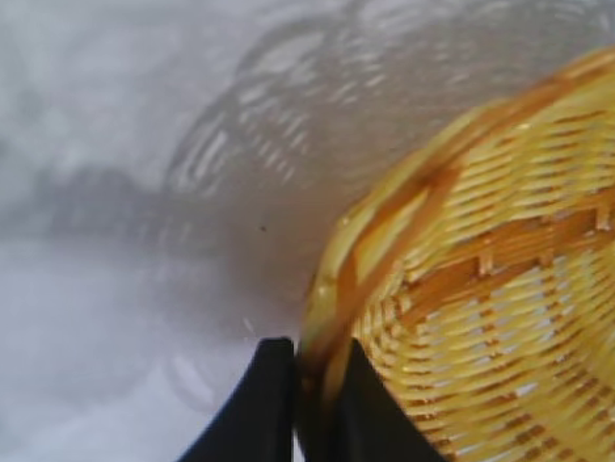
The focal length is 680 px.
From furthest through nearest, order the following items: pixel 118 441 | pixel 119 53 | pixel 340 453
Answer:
pixel 118 441
pixel 119 53
pixel 340 453

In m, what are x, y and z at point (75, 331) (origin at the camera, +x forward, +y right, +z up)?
(0.157, -0.054, -0.023)

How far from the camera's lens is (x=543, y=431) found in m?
0.189

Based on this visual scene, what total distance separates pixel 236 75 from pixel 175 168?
2.6 cm

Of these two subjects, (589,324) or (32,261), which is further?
(589,324)

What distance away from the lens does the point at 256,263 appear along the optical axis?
0.179 meters

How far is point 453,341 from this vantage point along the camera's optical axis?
0.182 meters

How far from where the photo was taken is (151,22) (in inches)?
5.68

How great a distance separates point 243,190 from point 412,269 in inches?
1.85

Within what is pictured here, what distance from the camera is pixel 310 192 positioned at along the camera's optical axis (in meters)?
0.181

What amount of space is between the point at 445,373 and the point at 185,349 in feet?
0.227

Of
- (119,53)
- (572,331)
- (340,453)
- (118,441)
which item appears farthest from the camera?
(572,331)

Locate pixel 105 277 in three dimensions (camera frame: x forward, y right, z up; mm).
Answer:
(157, -47, -11)

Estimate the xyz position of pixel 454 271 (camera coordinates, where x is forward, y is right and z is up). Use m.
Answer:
(0.179, 0.039, -0.011)

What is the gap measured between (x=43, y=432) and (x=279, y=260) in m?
0.071

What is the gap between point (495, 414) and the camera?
0.186 metres

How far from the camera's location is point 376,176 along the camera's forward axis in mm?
191

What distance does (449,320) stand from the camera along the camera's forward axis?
18.1cm

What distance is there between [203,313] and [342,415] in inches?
3.50

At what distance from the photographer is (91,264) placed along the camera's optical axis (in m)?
0.154

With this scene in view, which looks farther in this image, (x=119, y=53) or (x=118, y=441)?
(x=118, y=441)

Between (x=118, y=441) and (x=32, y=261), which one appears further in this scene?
(x=118, y=441)
